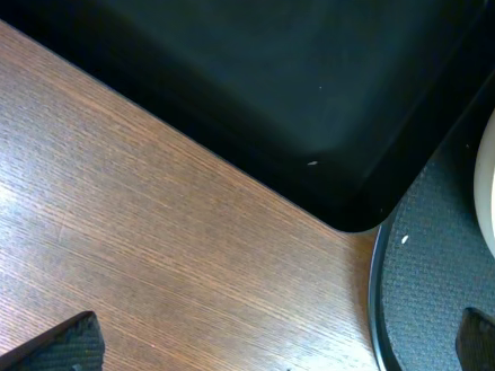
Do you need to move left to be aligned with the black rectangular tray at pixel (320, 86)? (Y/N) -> N.
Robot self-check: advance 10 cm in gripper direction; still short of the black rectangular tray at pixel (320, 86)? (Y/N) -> Y.
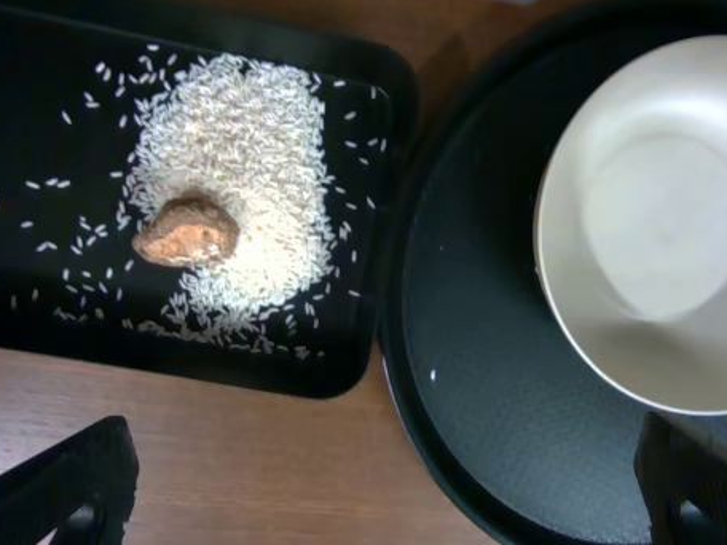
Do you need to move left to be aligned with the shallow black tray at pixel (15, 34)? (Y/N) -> Y.
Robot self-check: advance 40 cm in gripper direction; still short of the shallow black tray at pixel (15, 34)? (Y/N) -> N.
